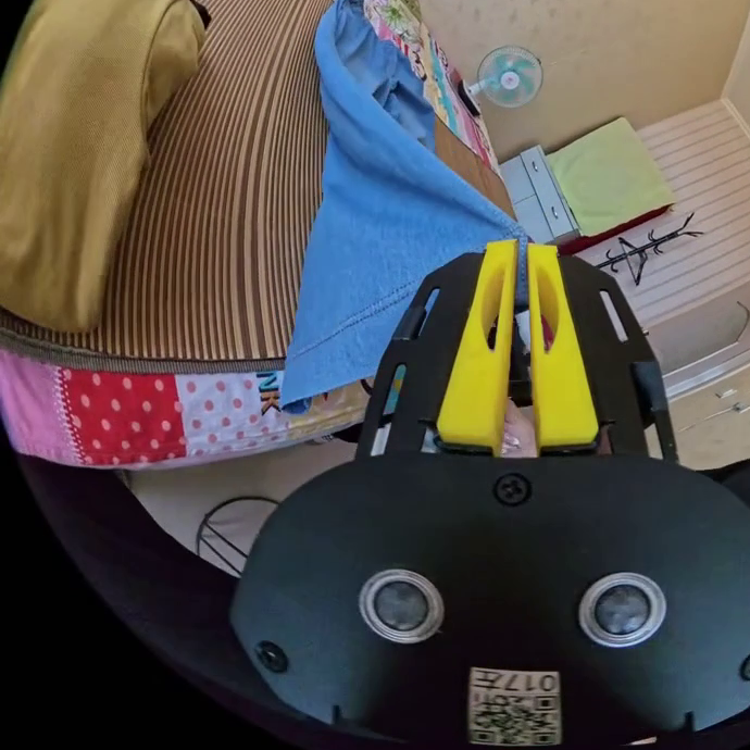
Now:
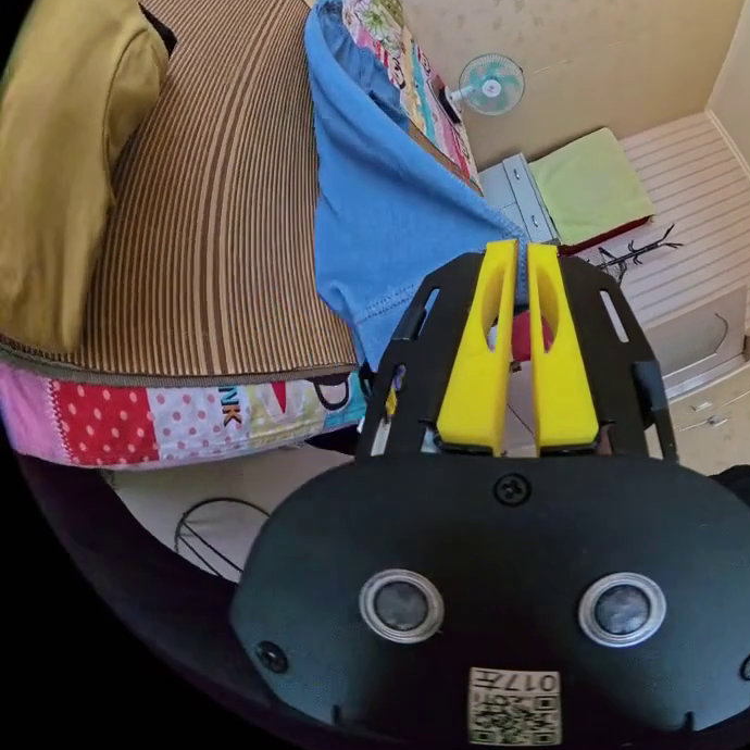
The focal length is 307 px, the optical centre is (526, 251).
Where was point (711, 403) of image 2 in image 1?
[735, 390]
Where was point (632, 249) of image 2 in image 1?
[652, 239]
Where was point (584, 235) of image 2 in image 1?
[604, 225]
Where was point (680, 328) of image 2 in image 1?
[703, 317]
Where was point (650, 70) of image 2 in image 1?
[665, 58]
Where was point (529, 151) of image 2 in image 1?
[548, 143]
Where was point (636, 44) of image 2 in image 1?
[651, 32]
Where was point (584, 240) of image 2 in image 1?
[604, 231]
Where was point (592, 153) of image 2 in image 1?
[610, 143]
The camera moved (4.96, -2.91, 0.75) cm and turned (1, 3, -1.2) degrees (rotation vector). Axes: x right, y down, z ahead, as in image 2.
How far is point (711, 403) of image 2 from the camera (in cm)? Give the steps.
In image 1: (735, 390)
Lens distortion: too large to triangulate
Depth by eye ≈ 174.3 cm
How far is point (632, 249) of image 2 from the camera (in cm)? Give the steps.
In image 1: (652, 239)
Lens distortion: small
With the camera's turn undone = (652, 239) rotated by (-1, -3, 1.2) degrees = (634, 247)
Parallax in x = 634 − 632 = 2 px, too small to triangulate
Depth by eye ≈ 330.8 cm
